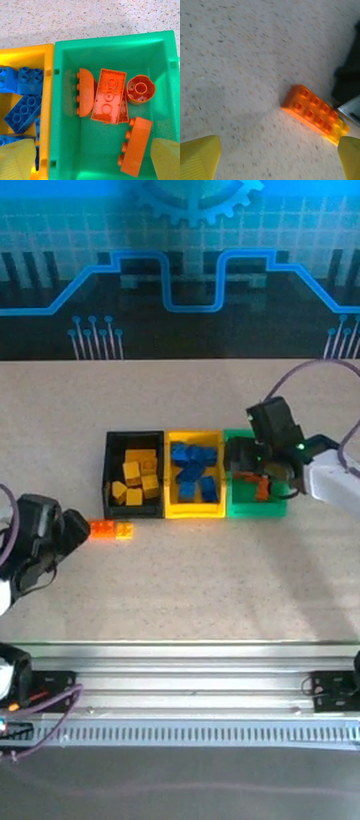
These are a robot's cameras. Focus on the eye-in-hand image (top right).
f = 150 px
depth of the orange brick at (308, 110) ... 16 centimeters
the orange brick at (308, 110) left/right of gripper ... right
